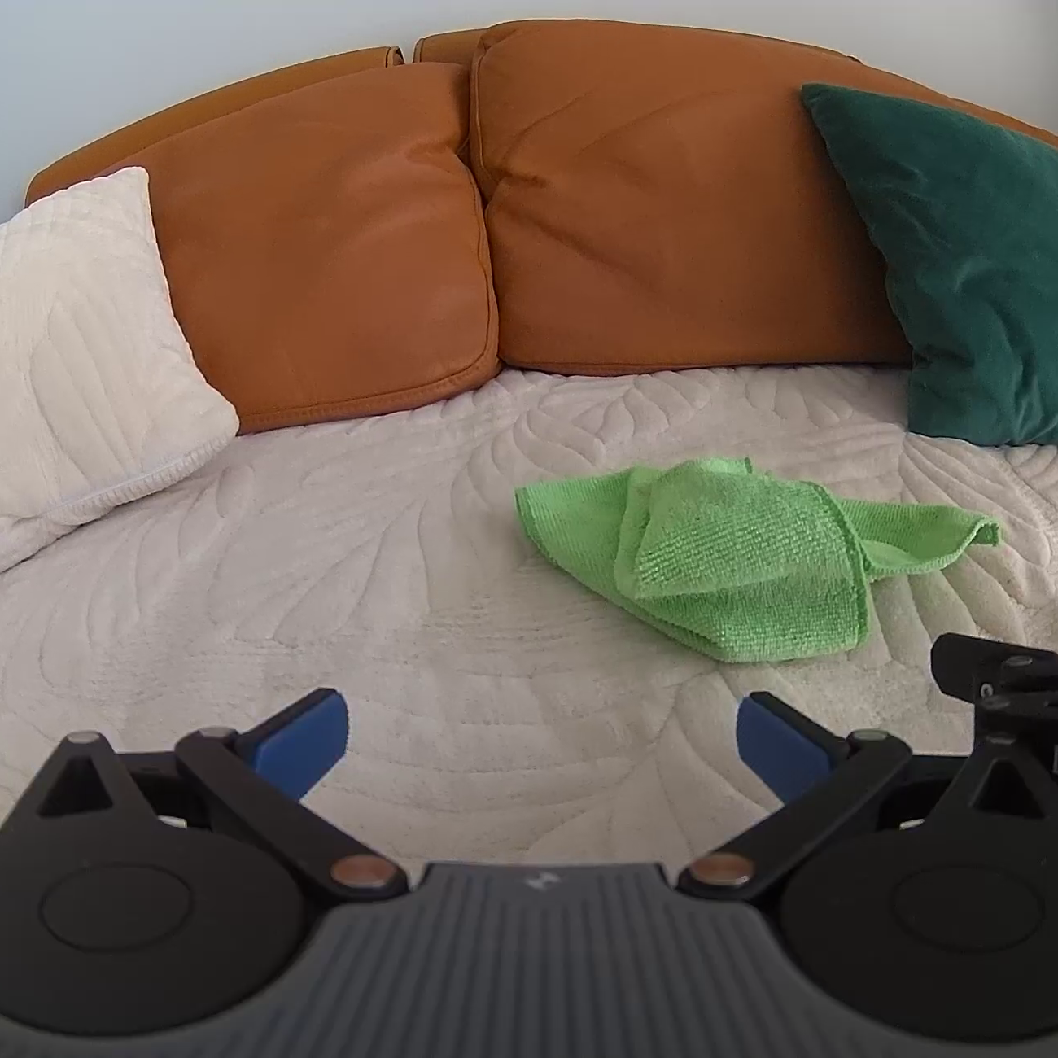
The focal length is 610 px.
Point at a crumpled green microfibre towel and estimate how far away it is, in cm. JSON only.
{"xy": [725, 561], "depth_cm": 20.0}
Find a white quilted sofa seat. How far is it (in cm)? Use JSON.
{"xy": [392, 601], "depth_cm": 26.8}
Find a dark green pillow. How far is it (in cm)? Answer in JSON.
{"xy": [1012, 275], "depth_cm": 32.4}
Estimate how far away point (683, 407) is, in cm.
41.6
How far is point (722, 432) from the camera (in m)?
0.386
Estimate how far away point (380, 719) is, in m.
0.214
